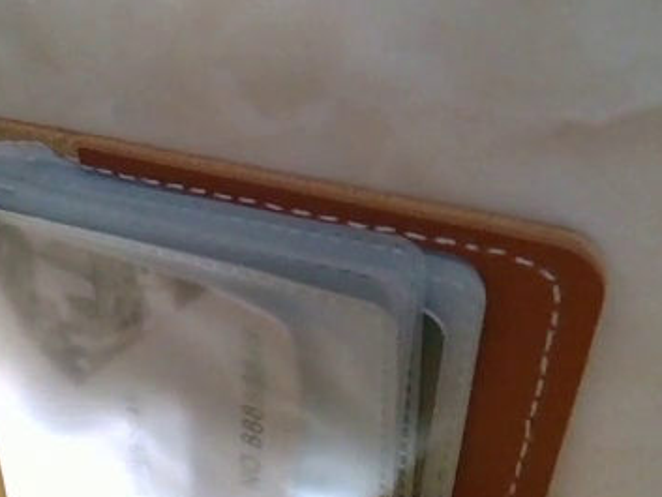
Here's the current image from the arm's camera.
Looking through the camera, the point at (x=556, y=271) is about 69 mm away.
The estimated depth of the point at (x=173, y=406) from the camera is 88 mm.
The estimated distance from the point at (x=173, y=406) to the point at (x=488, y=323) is 39 mm.
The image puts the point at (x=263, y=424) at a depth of 84 mm.
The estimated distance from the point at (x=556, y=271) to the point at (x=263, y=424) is 37 mm.
